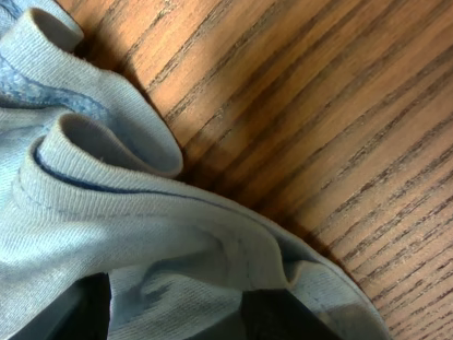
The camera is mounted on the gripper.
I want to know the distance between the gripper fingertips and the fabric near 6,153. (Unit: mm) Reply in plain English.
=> The Euclidean distance from the gripper fingertips to the fabric near 6,153 is 56mm.
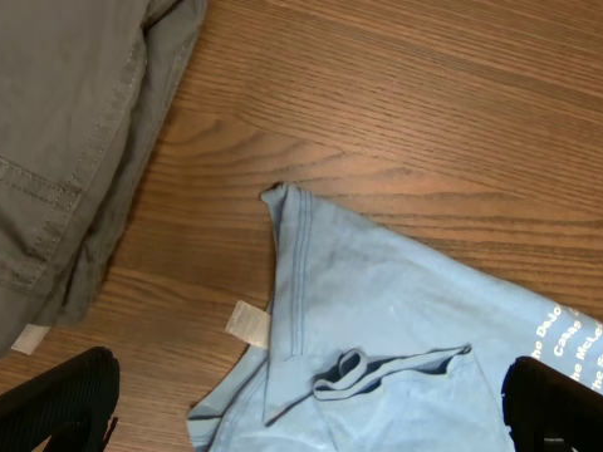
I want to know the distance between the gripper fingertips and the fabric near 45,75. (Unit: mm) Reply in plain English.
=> The Euclidean distance from the gripper fingertips to the fabric near 45,75 is 199mm.
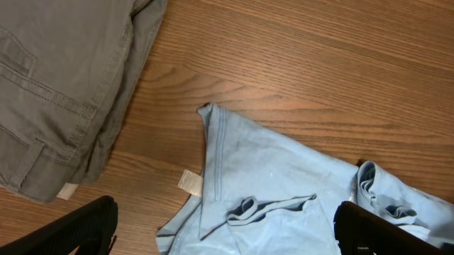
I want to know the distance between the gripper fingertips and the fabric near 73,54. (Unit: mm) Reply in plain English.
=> The Euclidean distance from the gripper fingertips to the fabric near 73,54 is 195mm.
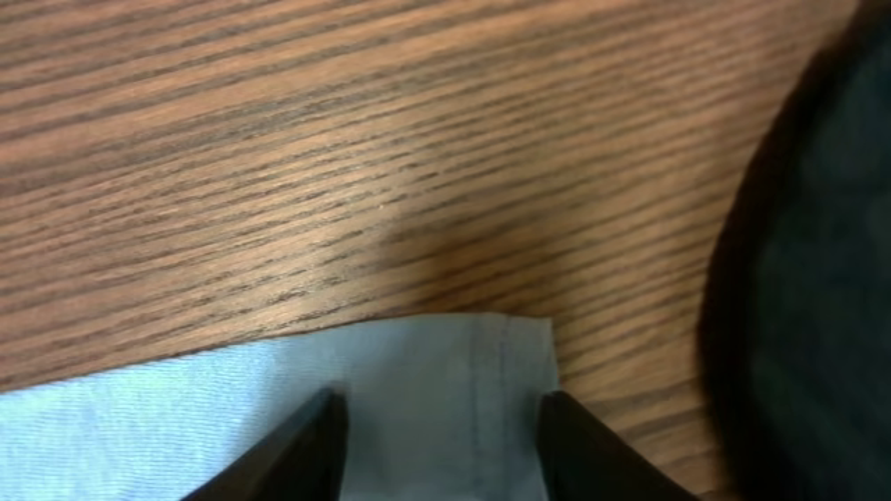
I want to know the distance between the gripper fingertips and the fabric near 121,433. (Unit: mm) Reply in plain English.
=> The Euclidean distance from the gripper fingertips to the fabric near 121,433 is 68mm.
